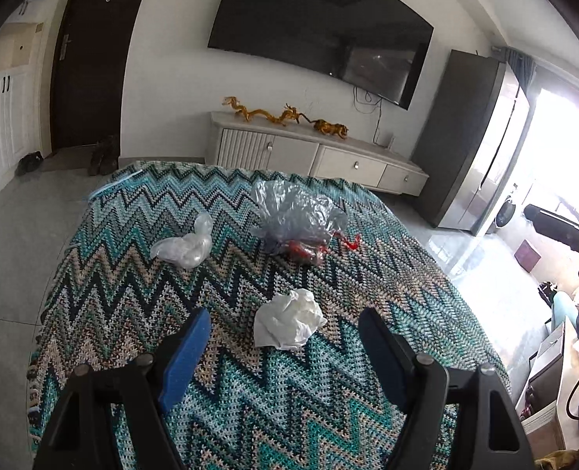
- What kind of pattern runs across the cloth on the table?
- Zigzag stripes
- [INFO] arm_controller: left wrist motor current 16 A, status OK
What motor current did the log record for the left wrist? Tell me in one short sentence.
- The left wrist motor current was 16 A.
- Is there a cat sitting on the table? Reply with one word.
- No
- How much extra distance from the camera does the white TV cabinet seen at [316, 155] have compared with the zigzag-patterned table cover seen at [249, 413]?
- 128.0 cm.
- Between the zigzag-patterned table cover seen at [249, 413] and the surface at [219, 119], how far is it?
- 128.7 cm.
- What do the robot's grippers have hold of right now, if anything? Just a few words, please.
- Nothing, they're empty
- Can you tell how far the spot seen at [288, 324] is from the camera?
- 19.7 cm.
